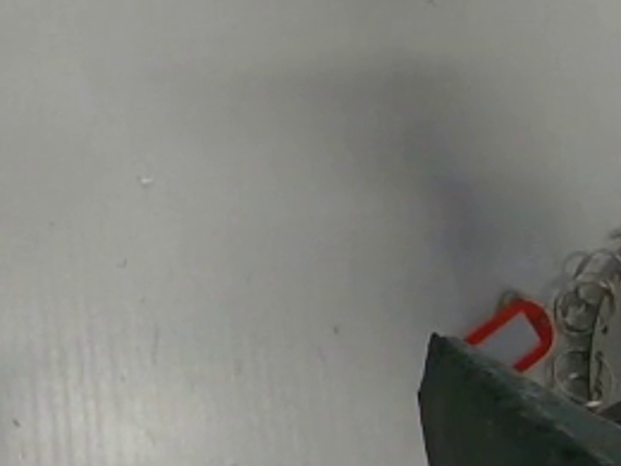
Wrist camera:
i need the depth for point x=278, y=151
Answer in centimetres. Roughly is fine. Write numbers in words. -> thirty-two centimetres
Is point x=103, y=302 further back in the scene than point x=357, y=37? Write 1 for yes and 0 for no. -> 0
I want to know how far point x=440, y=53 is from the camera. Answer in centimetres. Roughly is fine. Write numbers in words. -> thirty-six centimetres
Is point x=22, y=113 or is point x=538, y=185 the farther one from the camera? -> point x=538, y=185
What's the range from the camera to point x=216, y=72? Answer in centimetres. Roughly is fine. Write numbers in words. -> thirty-one centimetres
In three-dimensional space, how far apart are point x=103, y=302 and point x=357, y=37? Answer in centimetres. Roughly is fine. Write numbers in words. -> fourteen centimetres
